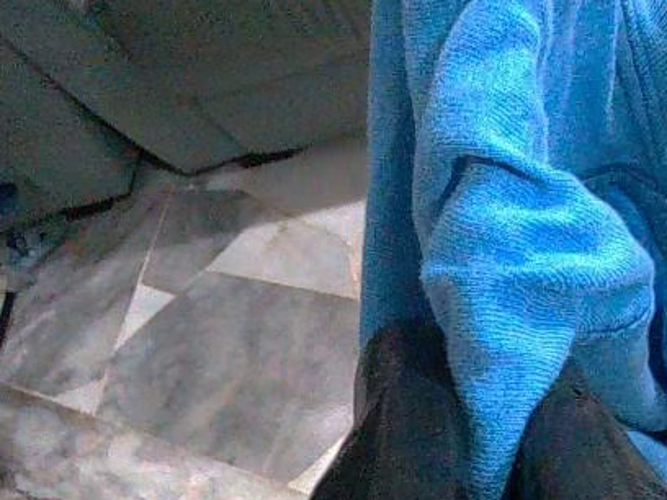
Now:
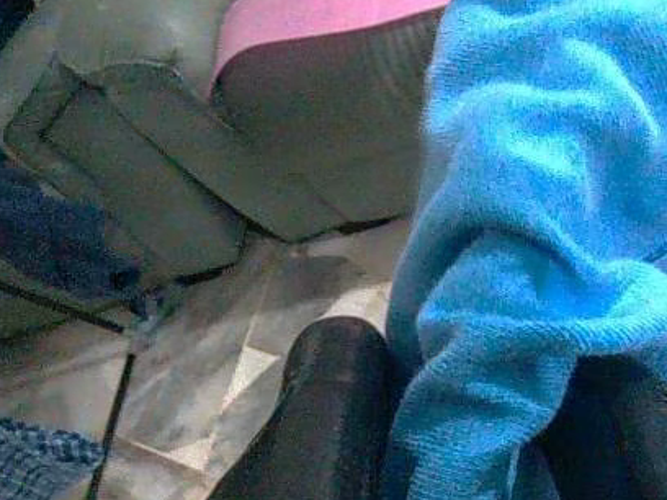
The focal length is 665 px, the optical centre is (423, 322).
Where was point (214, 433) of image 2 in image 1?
[106, 375]
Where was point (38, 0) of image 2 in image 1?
out of view
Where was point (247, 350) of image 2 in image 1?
[141, 288]
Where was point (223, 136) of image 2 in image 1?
[105, 50]
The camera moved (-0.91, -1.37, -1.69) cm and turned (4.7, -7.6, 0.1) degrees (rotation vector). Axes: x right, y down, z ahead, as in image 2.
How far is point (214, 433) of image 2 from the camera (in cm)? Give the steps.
Match in image 1: (106, 375)
Lens distortion: small
Corrected for the turn = (106, 375) rotated by (-4.7, 7.6, -0.1) degrees = (206, 427)
Disparity in x = 206 - 214 = -8 px, too small to triangulate
Estimated depth ≈ 115.0 cm
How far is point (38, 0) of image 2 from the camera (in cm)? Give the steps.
Match in image 1: out of view, so can't triangulate
Estimated depth ≈ 110.5 cm
